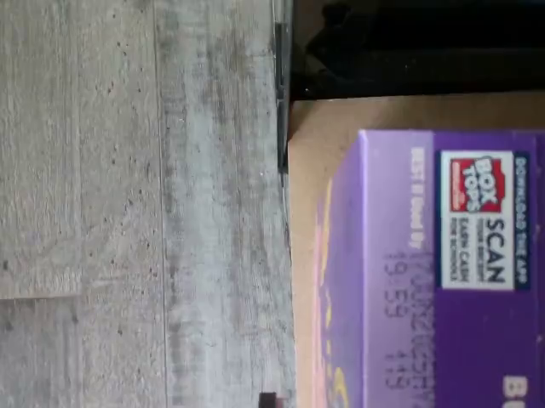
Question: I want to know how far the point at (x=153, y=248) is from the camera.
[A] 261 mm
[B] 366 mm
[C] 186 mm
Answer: [B] 366 mm

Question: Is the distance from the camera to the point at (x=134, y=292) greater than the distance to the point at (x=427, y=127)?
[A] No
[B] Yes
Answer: [B] Yes

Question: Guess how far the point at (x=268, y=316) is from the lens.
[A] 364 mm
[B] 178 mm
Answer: [A] 364 mm

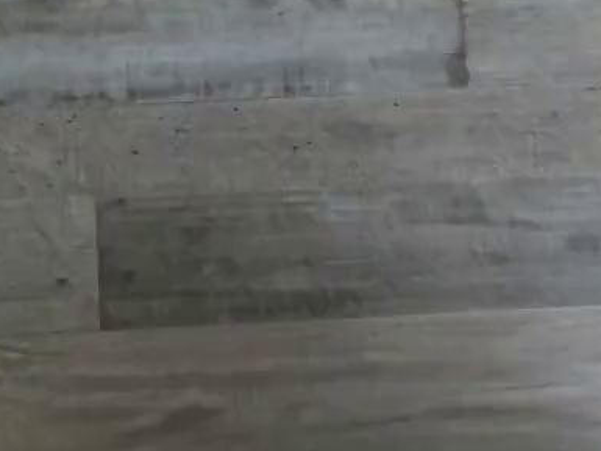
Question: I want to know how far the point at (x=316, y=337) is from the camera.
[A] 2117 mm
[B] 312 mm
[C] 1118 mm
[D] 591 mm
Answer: [D] 591 mm

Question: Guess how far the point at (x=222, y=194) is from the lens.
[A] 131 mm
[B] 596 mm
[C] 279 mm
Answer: [B] 596 mm

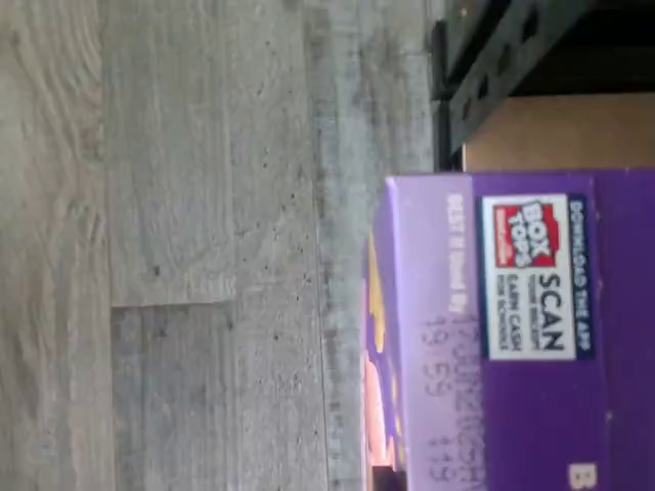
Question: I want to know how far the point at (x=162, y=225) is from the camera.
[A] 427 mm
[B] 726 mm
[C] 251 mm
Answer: [A] 427 mm

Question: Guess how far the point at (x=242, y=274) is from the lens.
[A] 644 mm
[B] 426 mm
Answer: [B] 426 mm

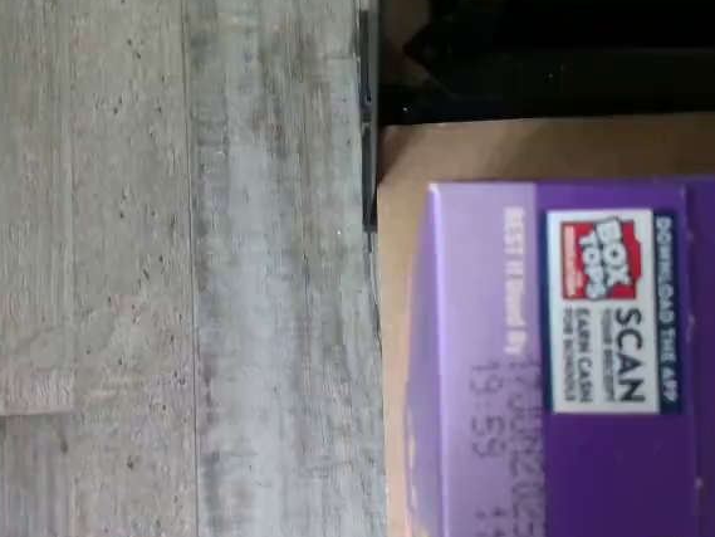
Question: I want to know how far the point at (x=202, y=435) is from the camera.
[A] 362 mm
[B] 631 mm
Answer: [A] 362 mm

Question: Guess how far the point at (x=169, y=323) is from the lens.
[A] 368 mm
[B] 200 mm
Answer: [A] 368 mm

